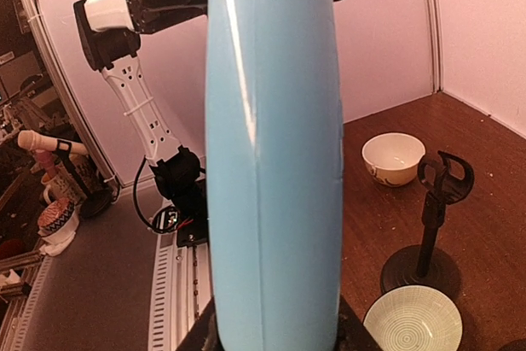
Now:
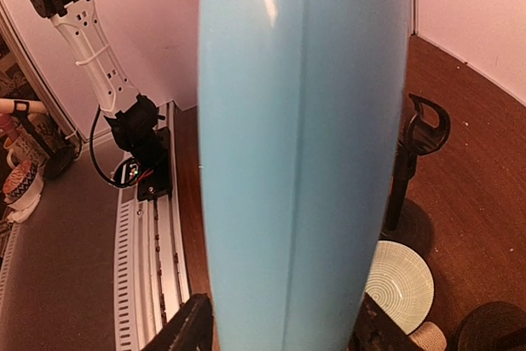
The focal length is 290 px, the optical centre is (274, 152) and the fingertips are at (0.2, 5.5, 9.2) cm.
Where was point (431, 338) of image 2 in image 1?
out of view
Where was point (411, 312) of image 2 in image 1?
out of view
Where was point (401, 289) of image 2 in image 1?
[431, 330]
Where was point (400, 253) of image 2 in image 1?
[430, 296]
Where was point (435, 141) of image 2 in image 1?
[461, 191]
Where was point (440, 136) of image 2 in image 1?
[465, 187]
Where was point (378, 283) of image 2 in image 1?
[409, 326]
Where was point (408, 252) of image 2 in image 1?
[438, 295]
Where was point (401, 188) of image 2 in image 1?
[432, 236]
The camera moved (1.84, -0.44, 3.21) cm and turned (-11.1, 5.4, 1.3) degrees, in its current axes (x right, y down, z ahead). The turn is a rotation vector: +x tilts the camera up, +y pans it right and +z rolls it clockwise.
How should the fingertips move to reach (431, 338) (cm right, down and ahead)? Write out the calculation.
In image 1: out of view, so can't triangulate
Estimated depth ≈ 21.0 cm
Right of the camera ≈ 15.1 cm
Down from the camera ≈ 17.9 cm
From the fingertips = (right, down, depth) - fingertips = (15.1, 17.9, 21.0) - (0.2, 5.5, 9.2) = (14.9, 12.4, 11.8) cm
Between the fingers? no
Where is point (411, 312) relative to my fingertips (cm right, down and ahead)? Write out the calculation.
In image 1: out of view, so can't triangulate
Estimated depth ≈ 23.8 cm
Right of the camera ≈ 13.8 cm
Down from the camera ≈ 16.1 cm
From the fingertips = (right, down, depth) - fingertips = (13.8, 16.1, 23.8) - (0.2, 5.5, 9.2) = (13.6, 10.6, 14.6) cm
Between the fingers? no
